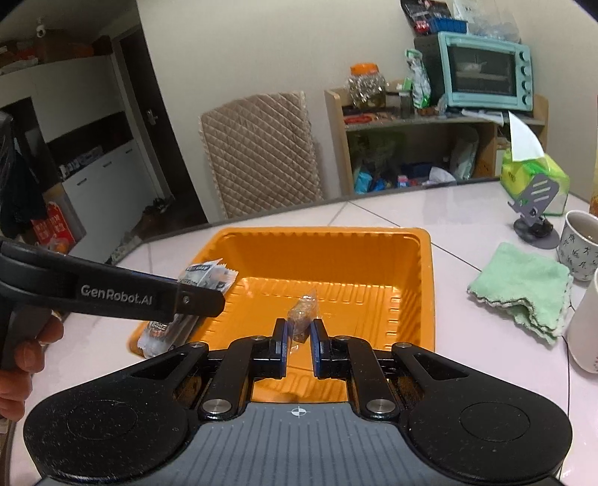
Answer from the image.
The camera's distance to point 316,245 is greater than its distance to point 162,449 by 0.296 m.
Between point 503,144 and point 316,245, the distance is 1.000 m.
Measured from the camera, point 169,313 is 0.120 m away.
